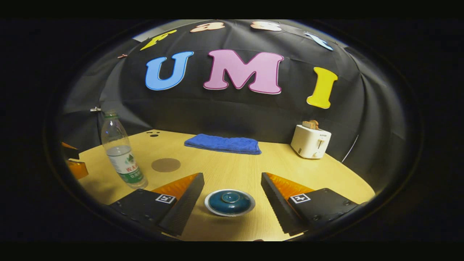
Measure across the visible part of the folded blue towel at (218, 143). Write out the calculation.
True size ≈ 35.7 cm
Edge pixels: (185, 140), (258, 147)
Apparent size = √((258 - 185)² + (147 - 140)²) = 73 px
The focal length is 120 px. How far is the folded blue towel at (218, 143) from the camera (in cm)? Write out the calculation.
Distance = focal length · true size / apparent size = 120 · 35.7 / 73 = 58.7 cm
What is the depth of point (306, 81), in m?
0.470
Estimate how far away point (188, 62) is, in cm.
50.7
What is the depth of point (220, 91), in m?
0.565
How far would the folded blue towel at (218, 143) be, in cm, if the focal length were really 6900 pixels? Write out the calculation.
Distance = focal length · true size / apparent size = 6900 · 35.7 / 73 = 3374.4 cm
